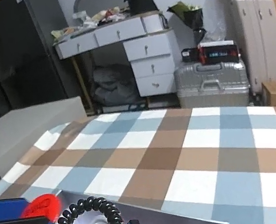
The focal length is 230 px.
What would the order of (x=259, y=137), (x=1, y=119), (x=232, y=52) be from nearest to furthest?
(x=259, y=137), (x=1, y=119), (x=232, y=52)

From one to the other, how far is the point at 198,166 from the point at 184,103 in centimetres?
118.1

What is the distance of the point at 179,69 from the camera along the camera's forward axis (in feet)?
4.71

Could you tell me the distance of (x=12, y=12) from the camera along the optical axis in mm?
1778

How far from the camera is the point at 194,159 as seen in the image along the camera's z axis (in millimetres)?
341

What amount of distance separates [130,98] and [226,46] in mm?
974

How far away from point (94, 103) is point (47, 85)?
0.50 metres

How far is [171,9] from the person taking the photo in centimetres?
171.0

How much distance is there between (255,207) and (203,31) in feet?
5.77

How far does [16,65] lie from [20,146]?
6.409 feet

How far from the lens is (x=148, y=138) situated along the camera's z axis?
0.44m

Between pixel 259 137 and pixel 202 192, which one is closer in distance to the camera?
pixel 202 192

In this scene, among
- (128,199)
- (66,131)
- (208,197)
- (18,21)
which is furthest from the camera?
(18,21)

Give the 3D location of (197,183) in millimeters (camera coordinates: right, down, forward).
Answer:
(83, 92, 286)

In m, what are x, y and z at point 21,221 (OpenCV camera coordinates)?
(-0.072, 0.067, 0.115)

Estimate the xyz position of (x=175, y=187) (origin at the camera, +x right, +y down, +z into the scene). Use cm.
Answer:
(5.4, 9.8, 29.0)

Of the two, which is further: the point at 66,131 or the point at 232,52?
the point at 232,52

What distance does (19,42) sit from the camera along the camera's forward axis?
1919 millimetres

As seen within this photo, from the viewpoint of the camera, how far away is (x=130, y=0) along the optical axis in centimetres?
161.7

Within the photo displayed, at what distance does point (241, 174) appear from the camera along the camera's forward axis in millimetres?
283

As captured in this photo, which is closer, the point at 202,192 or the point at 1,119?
the point at 202,192

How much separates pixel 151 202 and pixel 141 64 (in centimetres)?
154.1

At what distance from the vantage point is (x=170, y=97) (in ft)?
5.94
